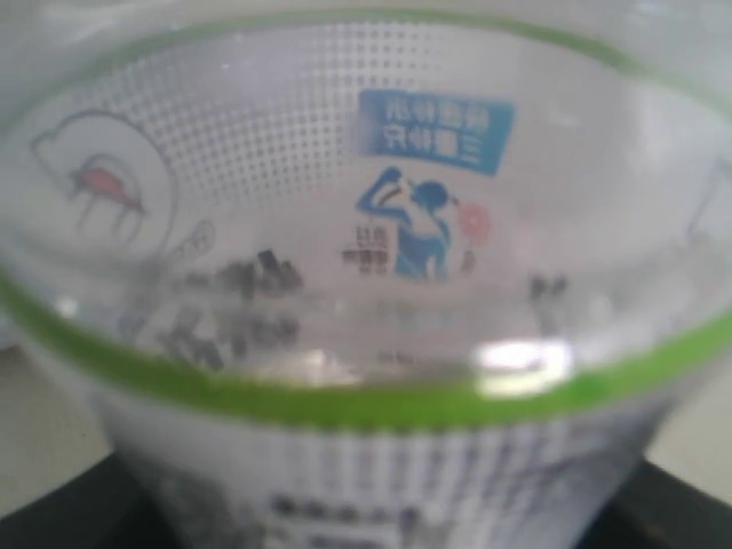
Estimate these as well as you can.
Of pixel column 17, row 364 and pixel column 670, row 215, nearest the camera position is pixel column 17, row 364.
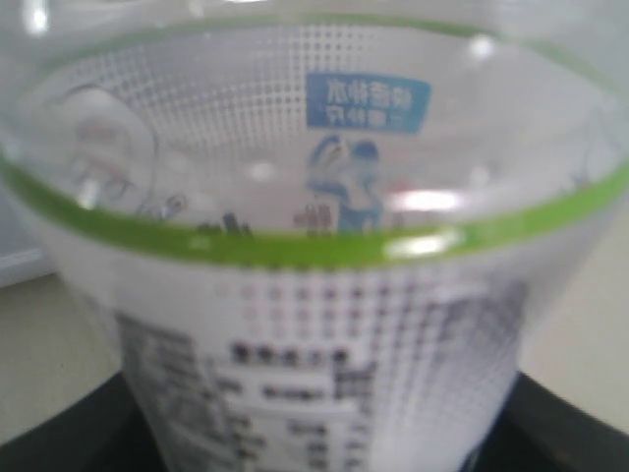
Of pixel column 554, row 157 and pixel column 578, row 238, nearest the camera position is pixel column 578, row 238.
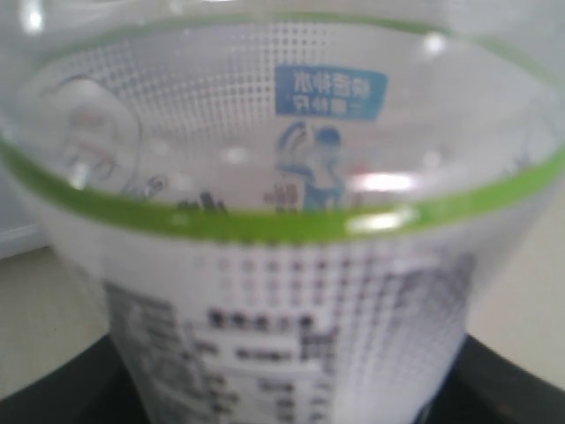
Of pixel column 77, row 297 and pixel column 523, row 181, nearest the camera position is pixel column 77, row 297.
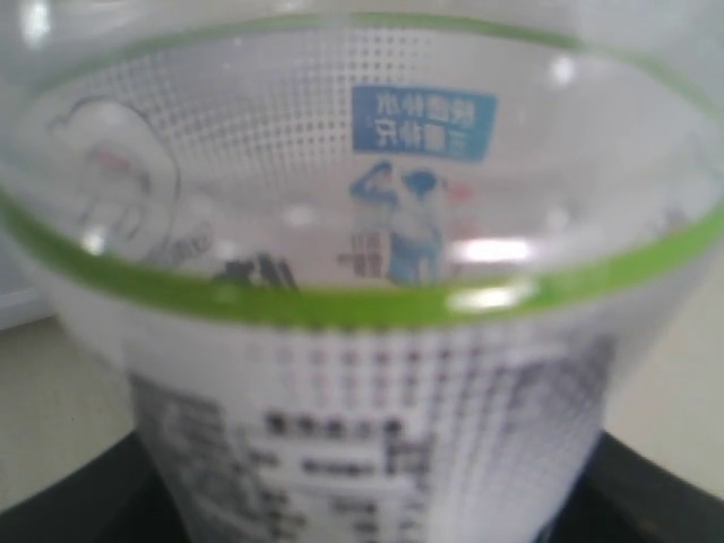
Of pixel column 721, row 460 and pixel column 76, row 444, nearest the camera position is pixel column 76, row 444.
